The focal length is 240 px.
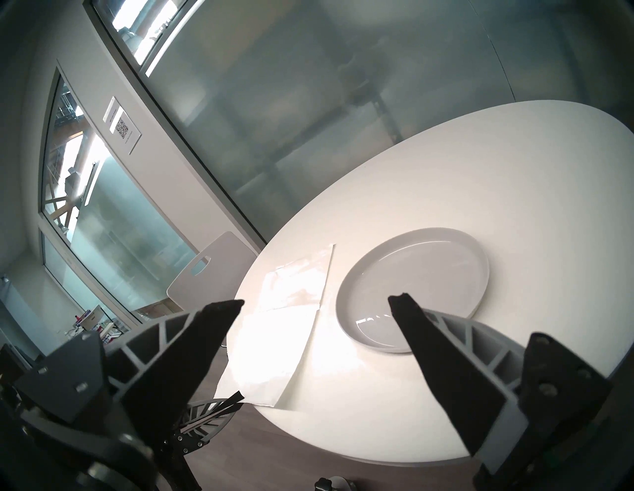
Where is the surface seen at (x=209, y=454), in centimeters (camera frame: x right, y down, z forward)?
(-56.5, 116.6, 108.1)

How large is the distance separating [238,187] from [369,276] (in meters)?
1.128

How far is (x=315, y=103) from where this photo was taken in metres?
0.944

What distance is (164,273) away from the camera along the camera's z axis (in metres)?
2.237

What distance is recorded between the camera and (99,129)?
1.234 meters

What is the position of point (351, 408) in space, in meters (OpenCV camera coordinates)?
(0.035, 0.157, 0.208)

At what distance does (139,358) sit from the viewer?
0.063 meters

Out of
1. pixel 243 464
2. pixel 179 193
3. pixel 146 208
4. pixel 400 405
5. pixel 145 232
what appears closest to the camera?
pixel 400 405

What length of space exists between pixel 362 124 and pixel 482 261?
0.855m

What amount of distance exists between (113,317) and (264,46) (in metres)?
4.991

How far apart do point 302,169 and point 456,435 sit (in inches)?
44.00

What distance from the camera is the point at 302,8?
29.18 inches

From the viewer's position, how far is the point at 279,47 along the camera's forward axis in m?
0.850

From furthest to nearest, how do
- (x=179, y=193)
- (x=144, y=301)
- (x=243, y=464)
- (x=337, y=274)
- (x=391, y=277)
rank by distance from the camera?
(x=144, y=301)
(x=179, y=193)
(x=243, y=464)
(x=337, y=274)
(x=391, y=277)

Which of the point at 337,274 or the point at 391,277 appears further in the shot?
the point at 337,274

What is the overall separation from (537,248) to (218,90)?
1247 mm

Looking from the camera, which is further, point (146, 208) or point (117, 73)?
point (146, 208)

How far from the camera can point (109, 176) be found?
5.452ft

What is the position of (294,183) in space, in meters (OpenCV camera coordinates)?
(-0.095, -0.280, 1.194)

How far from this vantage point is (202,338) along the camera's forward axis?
83 mm

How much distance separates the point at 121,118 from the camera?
1.147m

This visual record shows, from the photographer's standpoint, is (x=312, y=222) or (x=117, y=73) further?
(x=117, y=73)

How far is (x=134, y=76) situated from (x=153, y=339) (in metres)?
1.576
